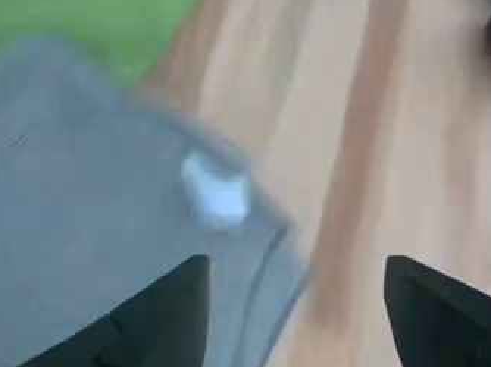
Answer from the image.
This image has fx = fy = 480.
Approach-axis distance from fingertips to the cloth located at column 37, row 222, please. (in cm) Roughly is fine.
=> 9
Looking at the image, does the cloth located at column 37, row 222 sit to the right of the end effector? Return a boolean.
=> False
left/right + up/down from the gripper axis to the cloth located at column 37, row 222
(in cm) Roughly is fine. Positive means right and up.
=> [-10, -3]
